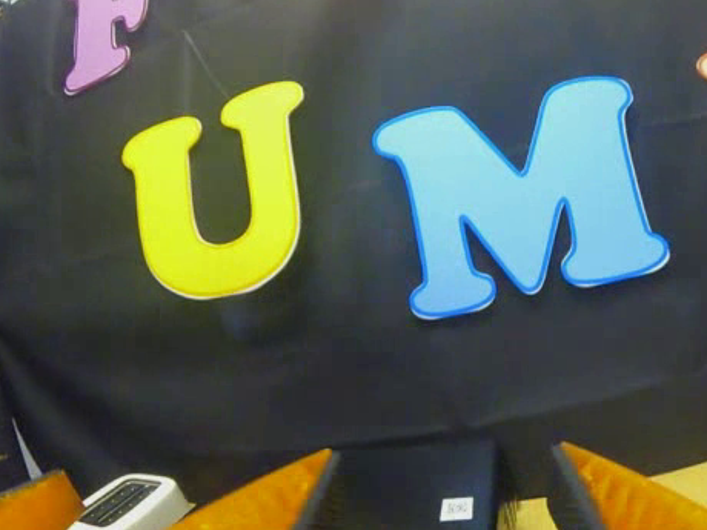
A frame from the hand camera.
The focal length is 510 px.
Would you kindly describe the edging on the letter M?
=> It has a darker blue outline running around its lighter blue face.
Please give distance of the spot at (x=137, y=203) from the point seen at (x=418, y=524). Report lengths in mm. Just the number.
=> 632
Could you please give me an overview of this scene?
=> Large colourful cut-out letters are displayed on a dark, slightly wrinkled backdrop. Along the bottom are two orange gripper fingers, a dark object with a small white label, and a white object with a dark panel.
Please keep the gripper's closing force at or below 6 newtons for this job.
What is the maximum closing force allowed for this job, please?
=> 6 newtons.
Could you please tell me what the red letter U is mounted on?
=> The U is yellow, on dark fabric.
Pick the farther one: the spot at (x=404, y=228) or the point seen at (x=418, y=524).
=> spot at (x=404, y=228)
Can you tell how far the spot at (x=137, y=203) is from the camera, in mm? Just the number.
=> 717
Which one is more in the foreground, the spot at (x=652, y=151) or the spot at (x=157, y=400)?
=> spot at (x=652, y=151)
